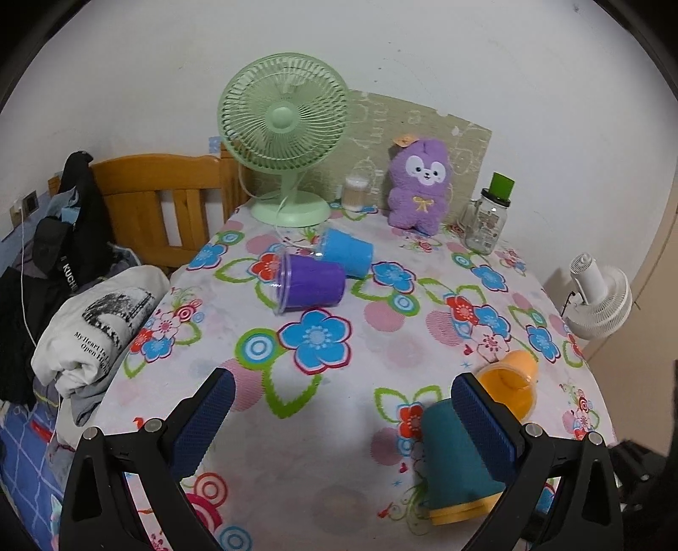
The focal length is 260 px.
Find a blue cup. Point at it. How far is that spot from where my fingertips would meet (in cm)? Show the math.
Where the fingertips would meet: at (340, 363), depth ≈ 13.1 cm
Blue cup: at (348, 252), depth ≈ 34.9 cm
Forward = object depth - fingertip depth = 34.9 - 13.1 = 21.8 cm
Right of the fingertips ≈ 0.9 cm
Down from the fingertips ≈ -9.3 cm
Straight-line distance = √(forward² + right² + down²) = √(21.8² + 0.9² + (-9.3)²) = 23.7 cm
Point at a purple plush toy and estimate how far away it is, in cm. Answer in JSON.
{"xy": [420, 187], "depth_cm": 49.7}
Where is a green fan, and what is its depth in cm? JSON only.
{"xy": [284, 127], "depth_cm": 32.9}
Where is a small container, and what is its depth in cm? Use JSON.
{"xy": [356, 193], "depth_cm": 56.5}
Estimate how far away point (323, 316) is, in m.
0.323
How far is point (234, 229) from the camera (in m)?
0.458
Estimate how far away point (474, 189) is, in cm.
57.7
